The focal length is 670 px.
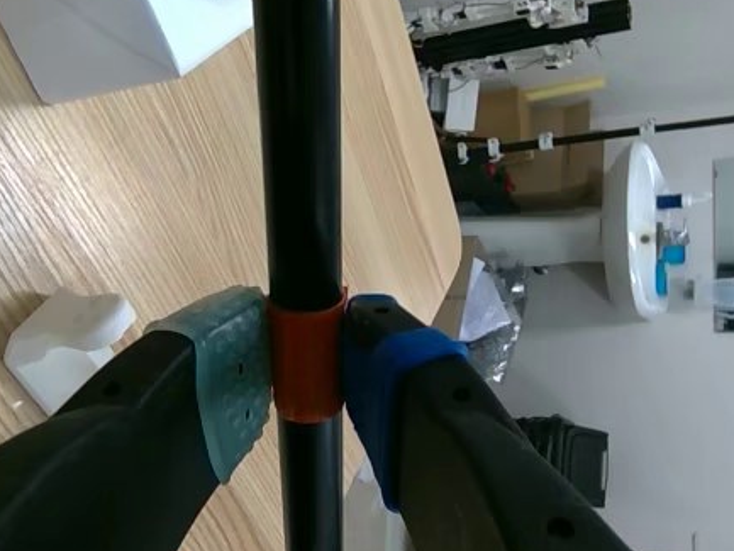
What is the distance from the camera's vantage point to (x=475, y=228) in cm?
245.4

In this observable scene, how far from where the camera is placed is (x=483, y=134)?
2.392 meters

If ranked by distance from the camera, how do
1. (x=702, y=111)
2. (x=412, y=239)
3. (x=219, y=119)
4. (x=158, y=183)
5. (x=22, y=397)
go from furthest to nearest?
1. (x=702, y=111)
2. (x=412, y=239)
3. (x=219, y=119)
4. (x=158, y=183)
5. (x=22, y=397)

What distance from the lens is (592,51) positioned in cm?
209.9

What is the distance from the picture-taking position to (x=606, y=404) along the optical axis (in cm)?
239.6

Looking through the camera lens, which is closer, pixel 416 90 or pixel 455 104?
pixel 416 90

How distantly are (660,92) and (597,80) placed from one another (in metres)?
0.236

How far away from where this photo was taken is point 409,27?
6.327 ft

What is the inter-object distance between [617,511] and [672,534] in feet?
0.621

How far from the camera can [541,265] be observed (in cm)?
240.7

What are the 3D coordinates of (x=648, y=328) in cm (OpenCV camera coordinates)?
(100.4, 18.8, 235.2)

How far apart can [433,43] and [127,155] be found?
5.936 ft

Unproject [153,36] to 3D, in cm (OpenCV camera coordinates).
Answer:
(-7.6, -8.5, 23.8)

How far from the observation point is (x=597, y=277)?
2456mm

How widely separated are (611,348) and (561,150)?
763 millimetres

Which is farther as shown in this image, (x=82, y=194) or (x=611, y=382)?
(x=611, y=382)

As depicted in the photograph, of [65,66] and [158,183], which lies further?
[158,183]

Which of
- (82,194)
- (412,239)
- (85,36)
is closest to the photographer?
(85,36)

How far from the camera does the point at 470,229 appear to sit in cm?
247.4

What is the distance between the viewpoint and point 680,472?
7.405ft

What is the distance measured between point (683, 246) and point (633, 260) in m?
0.373

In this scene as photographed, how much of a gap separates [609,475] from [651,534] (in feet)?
0.786

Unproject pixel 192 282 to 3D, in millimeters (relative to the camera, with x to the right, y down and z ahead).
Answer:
(-95, 4, 360)
